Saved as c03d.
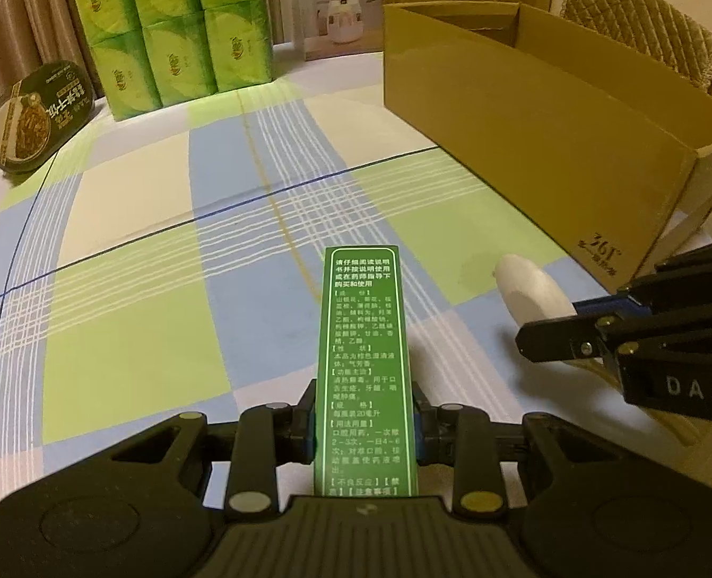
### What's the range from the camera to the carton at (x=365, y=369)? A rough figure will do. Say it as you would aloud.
One hundred twenty-four millimetres.

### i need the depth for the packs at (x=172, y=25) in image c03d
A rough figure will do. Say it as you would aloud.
Three hundred eighty-four millimetres.

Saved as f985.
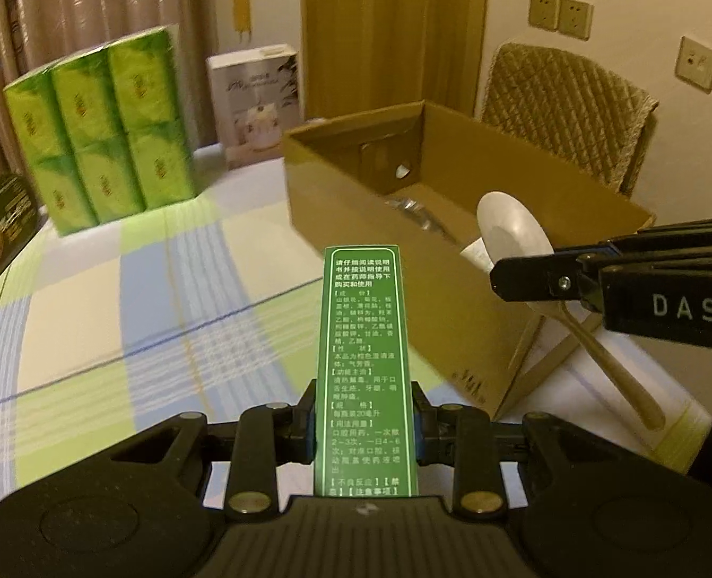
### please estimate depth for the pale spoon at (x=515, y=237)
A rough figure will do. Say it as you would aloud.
One hundred fifty-nine millimetres.

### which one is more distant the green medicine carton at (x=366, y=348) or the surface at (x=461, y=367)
The surface at (x=461, y=367).

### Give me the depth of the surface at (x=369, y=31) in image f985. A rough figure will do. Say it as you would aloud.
Seven hundred one millimetres.

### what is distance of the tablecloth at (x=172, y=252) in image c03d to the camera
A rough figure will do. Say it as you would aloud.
Two hundred ninety-two millimetres.

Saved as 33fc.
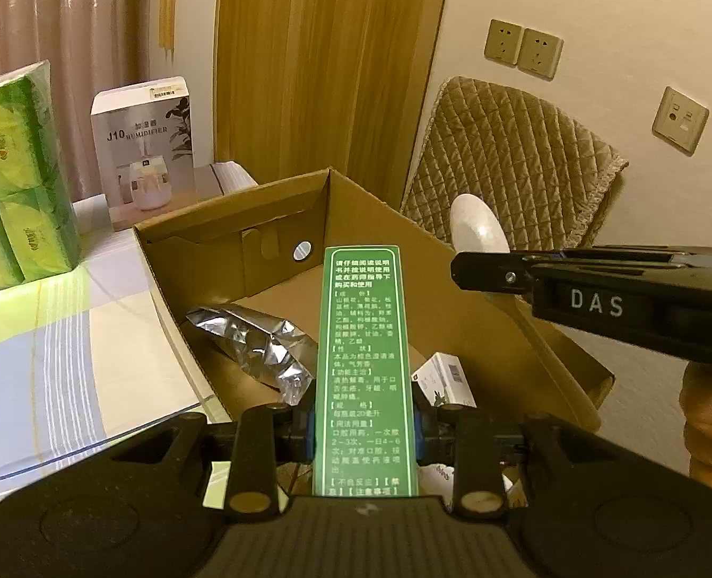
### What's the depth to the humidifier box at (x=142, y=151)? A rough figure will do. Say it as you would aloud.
Four hundred thirty-six millimetres.

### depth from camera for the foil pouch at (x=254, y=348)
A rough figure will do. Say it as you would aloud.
Three hundred twenty-nine millimetres.

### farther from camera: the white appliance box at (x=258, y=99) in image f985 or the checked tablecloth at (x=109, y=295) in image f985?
The white appliance box.

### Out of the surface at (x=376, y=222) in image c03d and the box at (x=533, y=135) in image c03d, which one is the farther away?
The surface at (x=376, y=222) in image c03d.

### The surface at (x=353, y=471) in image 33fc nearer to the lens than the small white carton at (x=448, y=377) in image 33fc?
Yep.

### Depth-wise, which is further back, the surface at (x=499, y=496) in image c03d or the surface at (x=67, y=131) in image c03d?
The surface at (x=67, y=131) in image c03d.

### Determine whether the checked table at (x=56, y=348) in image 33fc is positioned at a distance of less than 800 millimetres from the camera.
Yep.

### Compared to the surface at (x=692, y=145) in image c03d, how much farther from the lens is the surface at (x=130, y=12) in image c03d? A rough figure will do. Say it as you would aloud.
Seventy-four millimetres.

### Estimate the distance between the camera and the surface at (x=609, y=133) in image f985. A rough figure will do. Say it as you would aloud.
Six hundred fourteen millimetres.

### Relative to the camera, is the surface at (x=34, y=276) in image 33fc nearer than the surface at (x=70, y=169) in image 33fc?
Yep.

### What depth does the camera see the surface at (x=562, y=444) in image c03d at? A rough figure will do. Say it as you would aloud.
Eighty-one millimetres.

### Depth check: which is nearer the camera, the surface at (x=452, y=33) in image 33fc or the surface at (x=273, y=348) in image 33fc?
The surface at (x=273, y=348) in image 33fc.

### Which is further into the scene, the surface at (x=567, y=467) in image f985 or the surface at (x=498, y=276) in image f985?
The surface at (x=498, y=276) in image f985.

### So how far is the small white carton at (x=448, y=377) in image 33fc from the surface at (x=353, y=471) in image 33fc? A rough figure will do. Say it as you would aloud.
Two hundred thirty millimetres.

